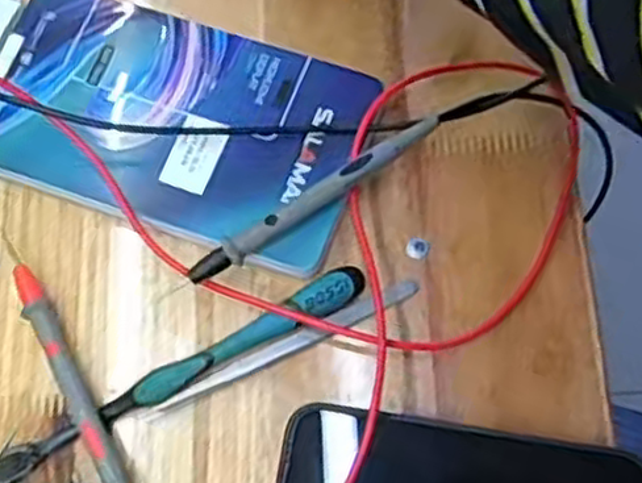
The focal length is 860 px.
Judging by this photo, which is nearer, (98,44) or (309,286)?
(309,286)

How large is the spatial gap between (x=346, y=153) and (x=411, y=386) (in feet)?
0.35

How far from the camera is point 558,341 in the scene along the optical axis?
37.7 cm

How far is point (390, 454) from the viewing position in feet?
1.16

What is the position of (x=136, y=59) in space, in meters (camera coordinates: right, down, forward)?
(-0.088, -0.086, 0.416)

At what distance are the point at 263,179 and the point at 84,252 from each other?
0.296 ft

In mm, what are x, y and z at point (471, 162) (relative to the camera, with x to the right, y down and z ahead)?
(71, -37, 407)

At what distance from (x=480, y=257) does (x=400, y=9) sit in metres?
0.13

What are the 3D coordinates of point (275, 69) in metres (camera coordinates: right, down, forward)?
(-0.021, -0.081, 0.409)

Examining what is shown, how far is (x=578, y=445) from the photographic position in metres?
0.35

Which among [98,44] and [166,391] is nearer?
[166,391]

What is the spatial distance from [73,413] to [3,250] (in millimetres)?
88

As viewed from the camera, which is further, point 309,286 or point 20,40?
point 20,40

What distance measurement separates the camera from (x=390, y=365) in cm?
37.5

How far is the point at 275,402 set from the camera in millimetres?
370

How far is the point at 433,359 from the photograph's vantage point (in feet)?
1.24

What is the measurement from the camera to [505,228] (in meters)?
0.40

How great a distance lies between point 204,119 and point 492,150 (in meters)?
0.14

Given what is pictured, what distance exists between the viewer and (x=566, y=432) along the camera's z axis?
0.36 metres

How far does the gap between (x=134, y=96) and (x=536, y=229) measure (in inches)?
7.73

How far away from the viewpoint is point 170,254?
38.9 centimetres
